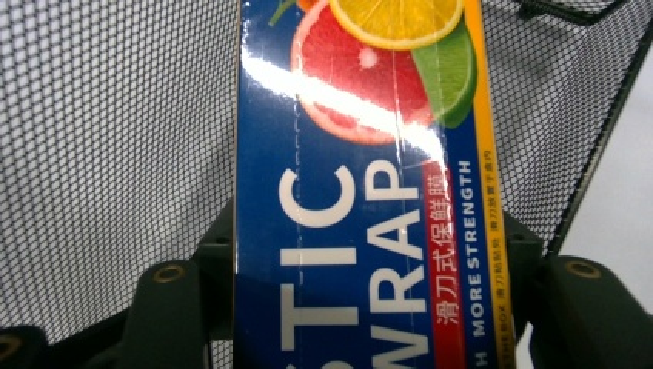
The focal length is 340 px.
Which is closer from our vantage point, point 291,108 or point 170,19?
point 291,108

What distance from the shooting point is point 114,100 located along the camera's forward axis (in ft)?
0.713

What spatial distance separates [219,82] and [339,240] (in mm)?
179

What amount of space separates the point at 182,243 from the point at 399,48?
0.583ft

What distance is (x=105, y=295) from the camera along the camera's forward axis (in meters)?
0.202

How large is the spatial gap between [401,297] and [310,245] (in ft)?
0.065

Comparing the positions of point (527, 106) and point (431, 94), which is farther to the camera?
point (527, 106)

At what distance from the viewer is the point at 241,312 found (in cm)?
6.3

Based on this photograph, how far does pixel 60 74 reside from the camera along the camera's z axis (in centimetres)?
22.3

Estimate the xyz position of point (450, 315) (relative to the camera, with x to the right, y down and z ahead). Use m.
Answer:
(0.023, 0.024, 0.061)

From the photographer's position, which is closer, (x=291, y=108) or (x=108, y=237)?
(x=291, y=108)

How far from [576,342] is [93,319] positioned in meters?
0.241

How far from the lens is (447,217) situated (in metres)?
0.064

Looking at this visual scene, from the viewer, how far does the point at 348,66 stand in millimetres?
70

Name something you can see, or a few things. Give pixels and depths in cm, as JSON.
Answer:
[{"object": "plastic-wrap box", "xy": [362, 192], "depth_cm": 6.6}]

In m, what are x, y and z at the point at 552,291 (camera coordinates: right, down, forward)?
(0.043, 0.020, 0.063)

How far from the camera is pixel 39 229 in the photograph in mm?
211

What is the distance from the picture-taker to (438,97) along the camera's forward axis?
6.8cm
